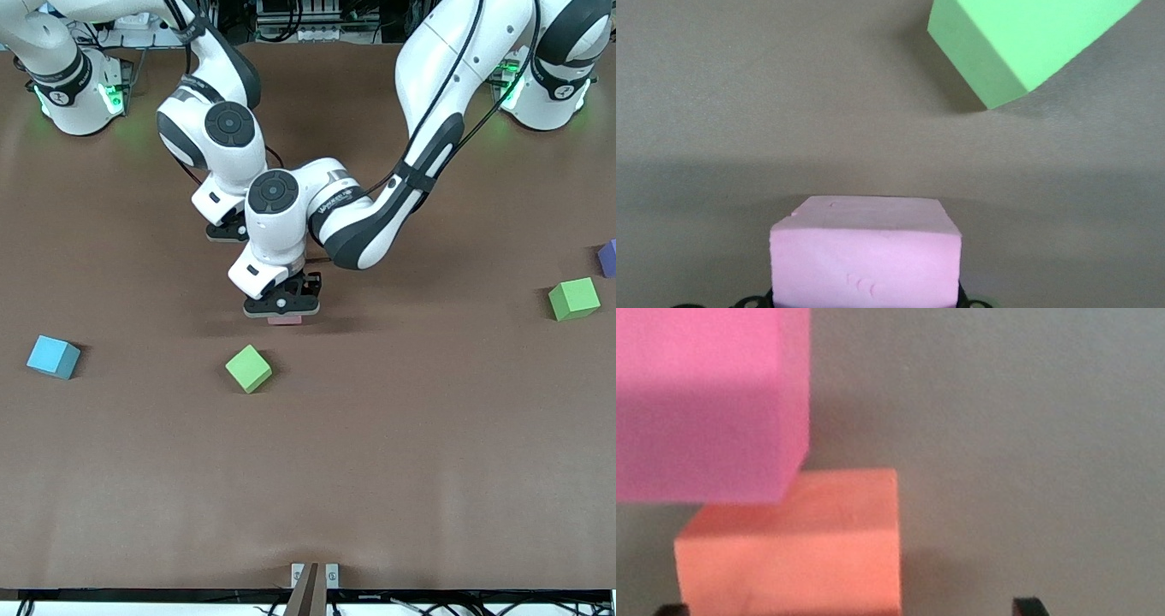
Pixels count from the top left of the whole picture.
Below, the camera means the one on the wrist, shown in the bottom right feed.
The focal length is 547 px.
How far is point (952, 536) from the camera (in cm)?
21.3
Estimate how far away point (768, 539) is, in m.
0.15
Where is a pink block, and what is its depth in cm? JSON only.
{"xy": [675, 387], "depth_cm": 13.9}
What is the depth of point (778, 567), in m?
0.15
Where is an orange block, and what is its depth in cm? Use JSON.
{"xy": [794, 594], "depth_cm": 15.2}
